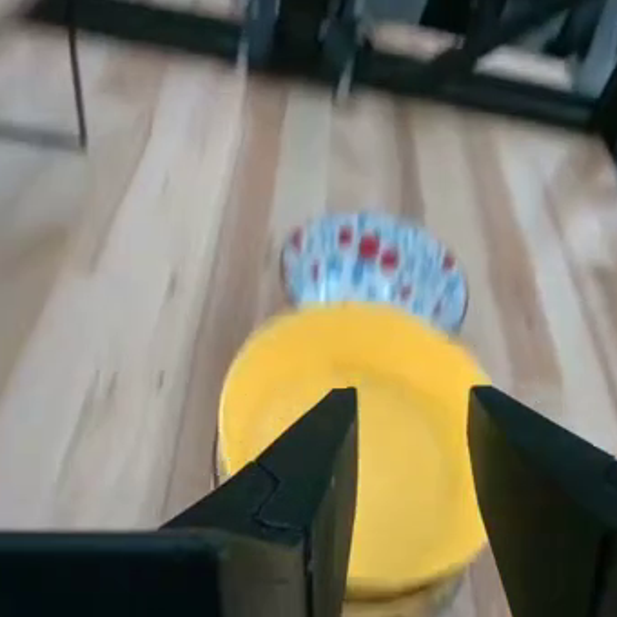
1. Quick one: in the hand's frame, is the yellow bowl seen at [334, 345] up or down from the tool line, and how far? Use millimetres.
Down 49 millimetres
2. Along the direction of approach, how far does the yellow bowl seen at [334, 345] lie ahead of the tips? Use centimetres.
~15 centimetres
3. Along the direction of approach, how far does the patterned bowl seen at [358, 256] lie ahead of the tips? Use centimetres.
~30 centimetres
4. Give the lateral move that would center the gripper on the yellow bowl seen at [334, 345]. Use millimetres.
Left 24 millimetres
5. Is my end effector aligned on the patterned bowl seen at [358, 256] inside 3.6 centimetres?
No
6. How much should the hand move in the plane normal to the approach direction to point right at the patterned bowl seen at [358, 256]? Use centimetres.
Left 2 centimetres, down 5 centimetres
